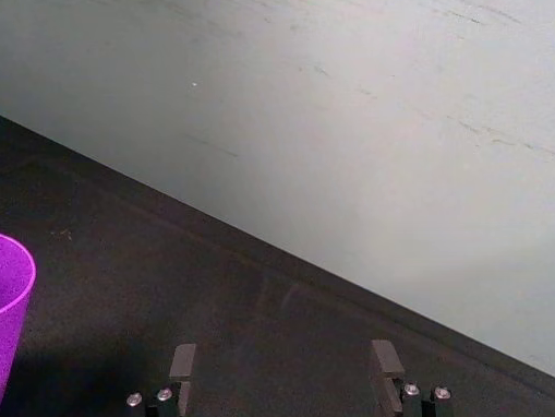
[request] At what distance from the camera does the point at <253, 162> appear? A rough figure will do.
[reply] 29 in.
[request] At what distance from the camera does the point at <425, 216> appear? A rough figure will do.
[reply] 27 in.
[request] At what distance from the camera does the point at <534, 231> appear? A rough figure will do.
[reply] 26 in.
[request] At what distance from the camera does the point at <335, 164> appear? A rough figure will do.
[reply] 27 in.
